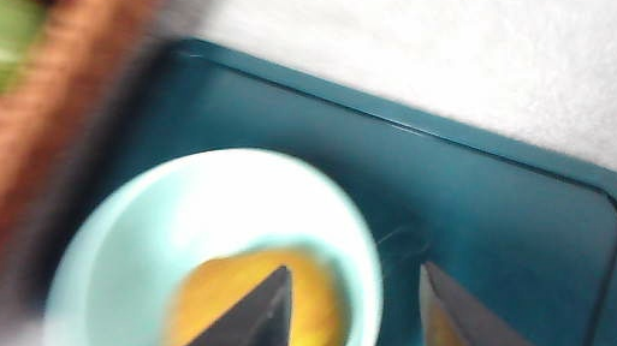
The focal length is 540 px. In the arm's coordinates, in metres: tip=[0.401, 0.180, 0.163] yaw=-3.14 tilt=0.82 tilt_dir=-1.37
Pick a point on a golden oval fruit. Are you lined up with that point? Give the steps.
Golden oval fruit: pixel (316, 312)
Spot straight below the gripper: (411, 341)
Gap right in the picture: about -0.034 m
Gap up in the picture: about 0.007 m
Picture right, in the arm's axes = (cos(yaw), sin(yaw)) = (cos(-3.14), sin(-3.14)) = (-1.000, -0.002)
Picture up, in the arm's axes = (-sin(yaw), cos(yaw)) = (0.002, -1.000)
Move = gap right * picture right + gap up * picture up = -0.034 * (-1.000, -0.002) + 0.007 * (0.002, -1.000) = (0.034, -0.007) m
Goal = tip + move = (0.401, 0.180) + (0.034, -0.007) = (0.435, 0.173) m
Distance to move = sqrt(0.034^2 + (-0.007)^2) = 0.035 m
Lined up (within 0.02 m)? 0.035 >= 0.02, so no
